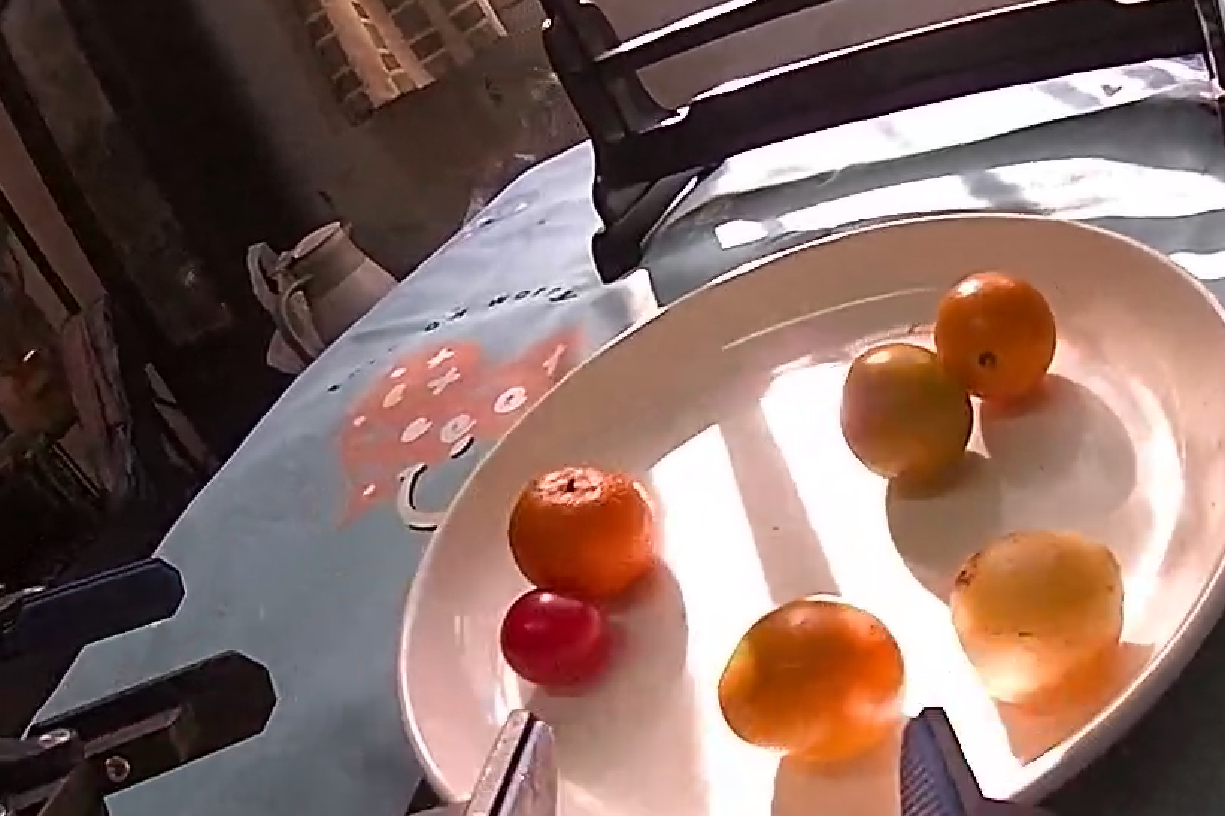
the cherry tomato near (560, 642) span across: 3 cm.
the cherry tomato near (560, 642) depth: 25 cm.
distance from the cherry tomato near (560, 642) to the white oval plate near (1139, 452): 17 cm.
